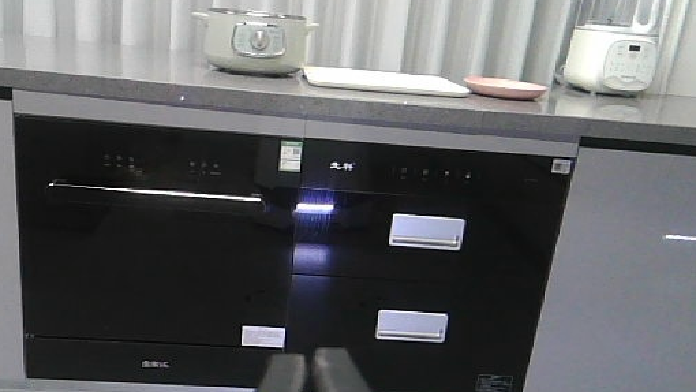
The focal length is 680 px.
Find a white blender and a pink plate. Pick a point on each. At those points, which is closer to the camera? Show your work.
White blender: pixel (618, 30), depth ≈ 177.6 cm
Pink plate: pixel (505, 89), depth ≈ 155.3 cm
Comparison: 155.3 < 177.6
Closer: pink plate
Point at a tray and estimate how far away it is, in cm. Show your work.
Position in the image: (384, 81)
Edges: (303, 75), (468, 88)
Apparent size = √((468 - 303)² + (88 - 75)²) = 166 px
Actual size ≈ 38.1 cm
Distance from the camera = focal length × actual size / apparent size = 680 × 38.1 / 166 = 156.1 cm
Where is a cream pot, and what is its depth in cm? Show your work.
Position in the image: (251, 43)
Edges: (204, 37), (306, 48)
Apparent size = √((306 - 204)² + (48 - 37)²) = 103 px
Actual size ≈ 23.5 cm
Distance from the camera = focal length × actual size / apparent size = 680 × 23.5 / 103 = 155.1 cm
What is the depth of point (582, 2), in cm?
196.0
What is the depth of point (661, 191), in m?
1.471
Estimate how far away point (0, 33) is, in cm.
187.9
